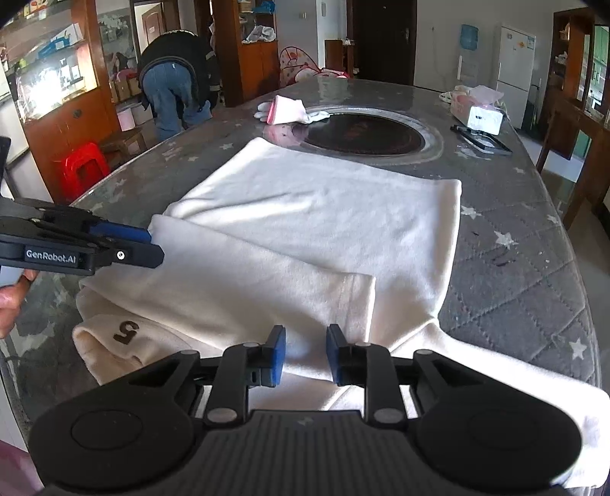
Q1. Is the point at <227, 111> or the point at <90, 299> the nearer one? Reply in plain English.
A1. Looks like the point at <90, 299>.

Q2. How far is the point at <414, 37> from me, looking through this camera? [cm] Roughly is fine. Reply in plain English.
A2. It's roughly 287 cm from the lens.

Q3. If I'm looking through this camera, how far away is the point at <532, 155>? [cm] Roughly is fine. Reply in plain English.
A3. About 213 cm.

Q4. Looking at this photo, what's the depth of the point at <371, 372>? [cm] Roughly is fine. Reply in plain English.
A4. I'd say 8 cm.

